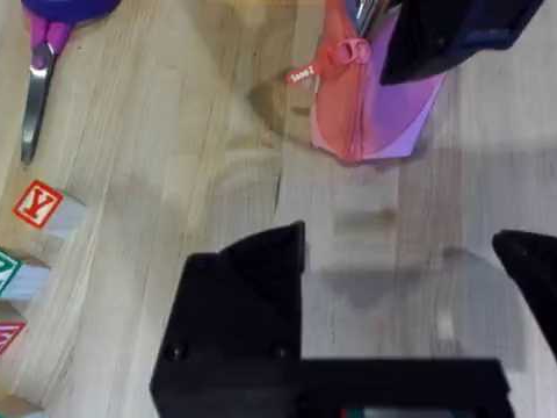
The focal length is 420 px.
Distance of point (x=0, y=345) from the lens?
approx. 31.7 centimeters

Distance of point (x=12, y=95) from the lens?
approx. 39.2 centimeters

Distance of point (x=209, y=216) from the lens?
approx. 32.8 centimeters

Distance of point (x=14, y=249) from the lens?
approx. 34.8 centimeters

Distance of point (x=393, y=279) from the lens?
approx. 29.1 centimeters

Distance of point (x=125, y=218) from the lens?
approx. 33.9 centimeters

